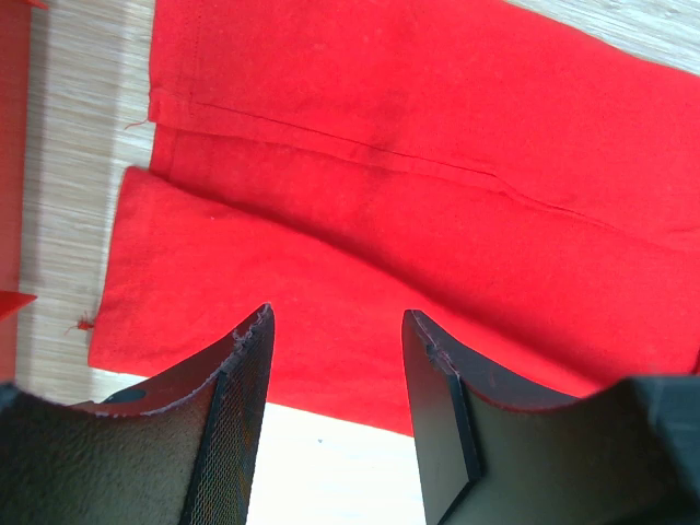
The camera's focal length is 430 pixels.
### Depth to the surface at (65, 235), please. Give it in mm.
234mm

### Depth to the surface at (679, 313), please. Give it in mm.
287mm

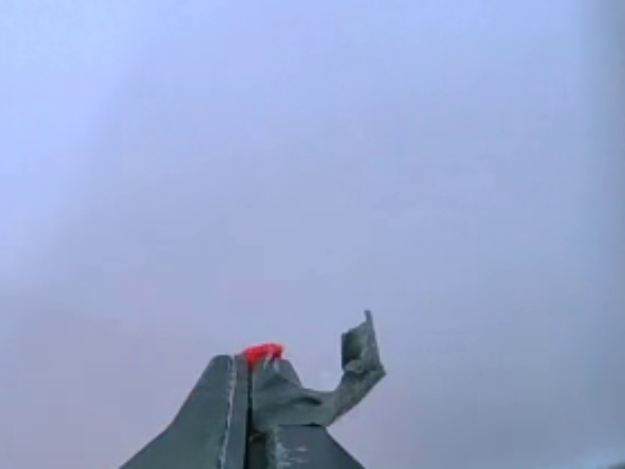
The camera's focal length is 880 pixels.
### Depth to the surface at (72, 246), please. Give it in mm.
725mm

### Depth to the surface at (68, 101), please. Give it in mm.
674mm

